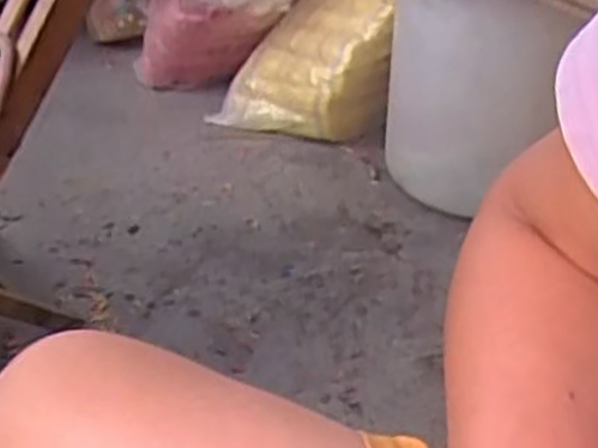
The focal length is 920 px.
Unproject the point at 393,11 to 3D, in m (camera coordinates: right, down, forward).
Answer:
(0.148, -0.332, 1.420)

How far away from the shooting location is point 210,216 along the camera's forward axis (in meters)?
1.412

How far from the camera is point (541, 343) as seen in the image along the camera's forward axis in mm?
337

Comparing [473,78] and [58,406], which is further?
[473,78]

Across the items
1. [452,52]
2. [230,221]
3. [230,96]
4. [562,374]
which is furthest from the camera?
[230,96]

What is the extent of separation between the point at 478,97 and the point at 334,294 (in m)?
0.342

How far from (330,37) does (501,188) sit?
1.099 m

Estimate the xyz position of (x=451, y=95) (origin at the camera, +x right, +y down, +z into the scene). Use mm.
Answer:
(216, -182, 1289)

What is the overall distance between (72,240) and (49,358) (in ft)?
3.022

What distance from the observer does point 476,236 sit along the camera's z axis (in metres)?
0.386

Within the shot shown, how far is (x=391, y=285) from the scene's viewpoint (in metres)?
1.317

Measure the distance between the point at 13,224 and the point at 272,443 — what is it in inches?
40.55

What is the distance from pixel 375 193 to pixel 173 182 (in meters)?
0.324

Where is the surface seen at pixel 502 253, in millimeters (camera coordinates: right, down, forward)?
(83, 12, 372)

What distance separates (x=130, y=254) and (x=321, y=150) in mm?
390

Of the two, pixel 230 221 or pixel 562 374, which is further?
pixel 230 221

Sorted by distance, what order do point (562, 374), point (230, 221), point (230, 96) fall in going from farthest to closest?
point (230, 96) > point (230, 221) > point (562, 374)

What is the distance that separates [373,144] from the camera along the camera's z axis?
156.1 cm

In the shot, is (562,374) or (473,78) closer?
(562,374)

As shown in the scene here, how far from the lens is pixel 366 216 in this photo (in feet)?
4.685

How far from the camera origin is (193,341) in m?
1.216

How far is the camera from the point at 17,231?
4.499ft

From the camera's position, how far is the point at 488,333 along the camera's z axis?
0.348 metres
